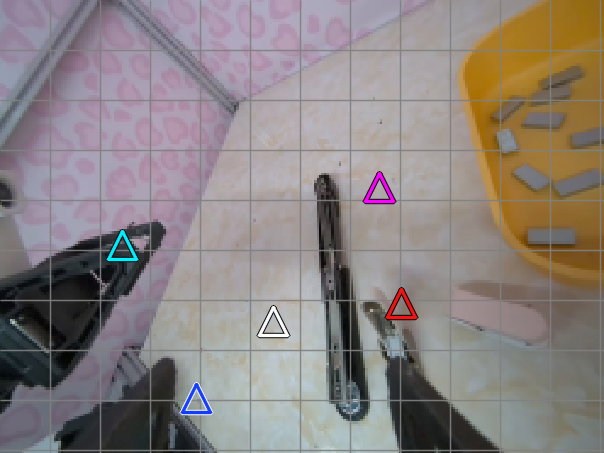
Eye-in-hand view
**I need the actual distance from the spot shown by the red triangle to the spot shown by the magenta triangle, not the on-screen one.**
Around 14.6 cm.

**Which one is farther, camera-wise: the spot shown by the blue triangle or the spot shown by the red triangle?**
The spot shown by the blue triangle is more distant.

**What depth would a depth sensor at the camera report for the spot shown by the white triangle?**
37.6 cm or so.

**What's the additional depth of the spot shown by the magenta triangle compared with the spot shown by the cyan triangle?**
20.0 cm behind.

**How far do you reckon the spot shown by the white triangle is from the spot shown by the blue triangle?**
About 19.1 cm.

